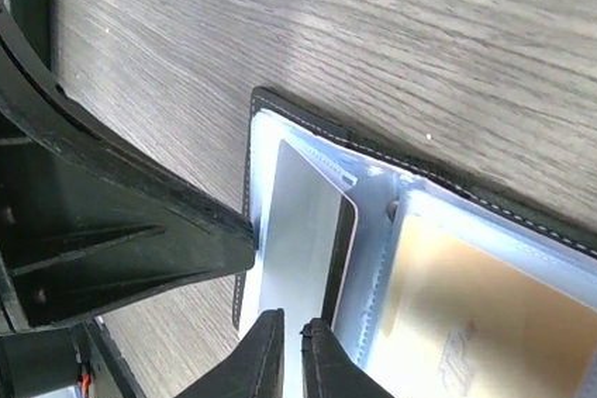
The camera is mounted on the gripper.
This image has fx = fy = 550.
To move the card holder at (483, 304) away from the middle of the image, do I slide it right or left? Right
Would the yellow card at (476, 335) be cut away before the middle if you cropped the photo bit by bit from its right side? Yes
